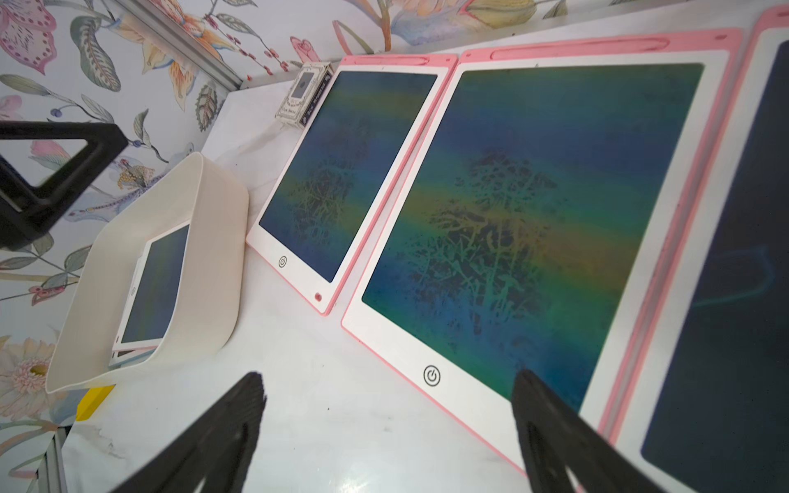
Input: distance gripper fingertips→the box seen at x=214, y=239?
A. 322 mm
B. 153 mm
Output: A
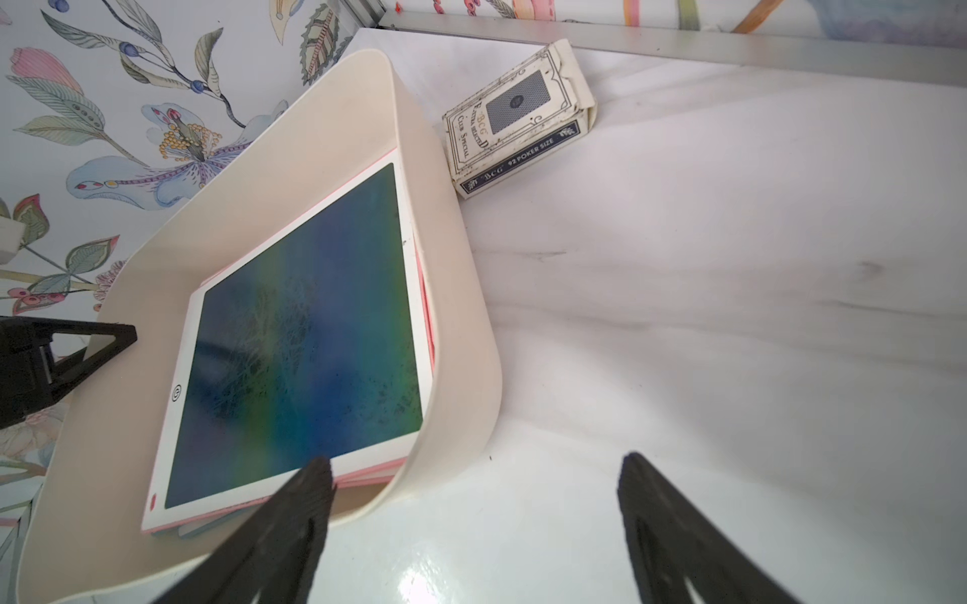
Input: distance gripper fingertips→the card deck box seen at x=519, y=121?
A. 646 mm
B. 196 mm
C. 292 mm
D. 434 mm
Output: B
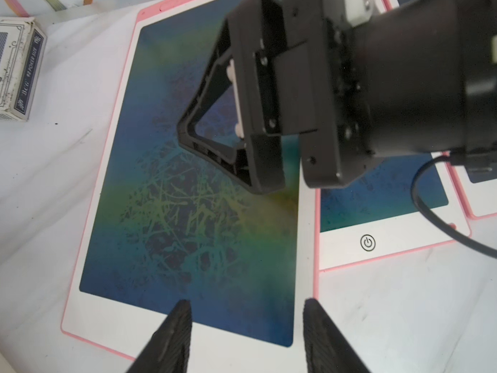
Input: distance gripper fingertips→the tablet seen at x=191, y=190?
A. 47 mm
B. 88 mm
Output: B
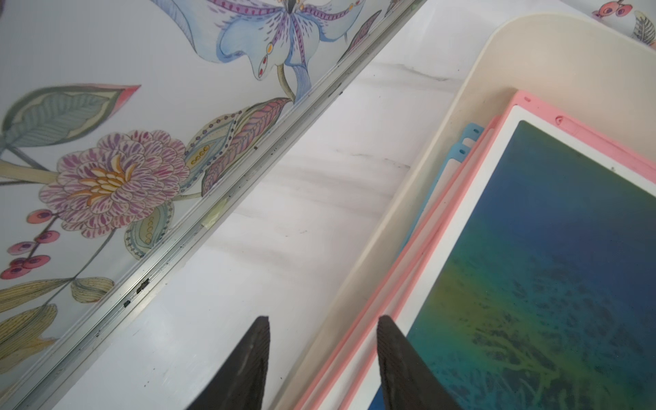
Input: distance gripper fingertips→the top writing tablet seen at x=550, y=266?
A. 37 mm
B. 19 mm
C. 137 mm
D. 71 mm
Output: C
